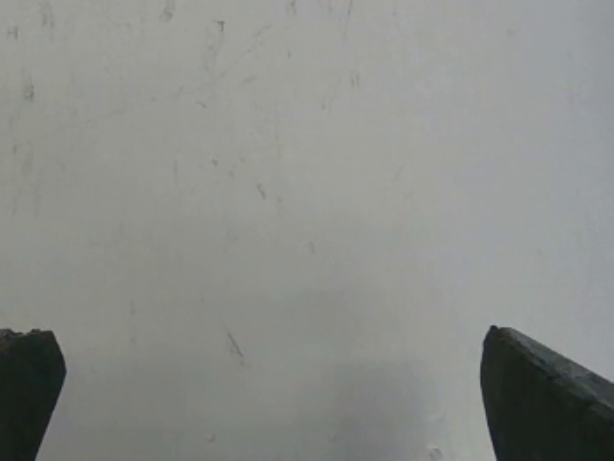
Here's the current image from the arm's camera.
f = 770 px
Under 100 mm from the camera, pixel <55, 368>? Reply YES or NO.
NO

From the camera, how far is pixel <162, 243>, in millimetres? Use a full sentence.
Seen from the camera, pixel <162, 243> lies at a depth of 203 mm.

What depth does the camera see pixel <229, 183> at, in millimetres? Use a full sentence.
From the viewpoint of this photo, pixel <229, 183> is 210 mm away.

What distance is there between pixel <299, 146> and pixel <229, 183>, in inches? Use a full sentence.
Taking depth into account, pixel <299, 146> and pixel <229, 183> are 0.9 in apart.

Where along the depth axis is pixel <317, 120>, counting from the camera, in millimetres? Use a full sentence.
From the viewpoint of this photo, pixel <317, 120> is 219 mm away.

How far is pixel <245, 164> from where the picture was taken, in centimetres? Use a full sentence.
Pixel <245, 164> sits 21.3 cm from the camera.

